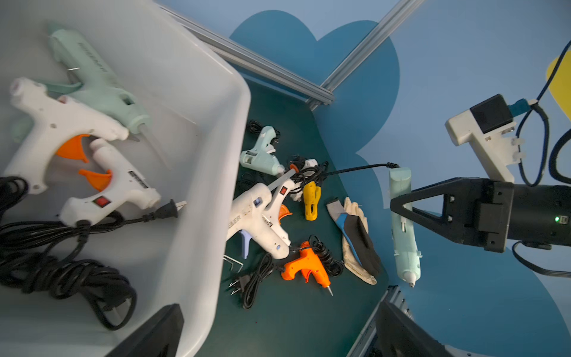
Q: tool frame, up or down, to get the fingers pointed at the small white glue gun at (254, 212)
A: down
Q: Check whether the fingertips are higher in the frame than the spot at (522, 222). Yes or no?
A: no
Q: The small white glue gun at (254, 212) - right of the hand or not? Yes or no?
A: no
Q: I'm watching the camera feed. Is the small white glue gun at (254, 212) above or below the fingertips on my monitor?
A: above
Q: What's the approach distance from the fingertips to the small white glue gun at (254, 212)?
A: roughly 9.3 in
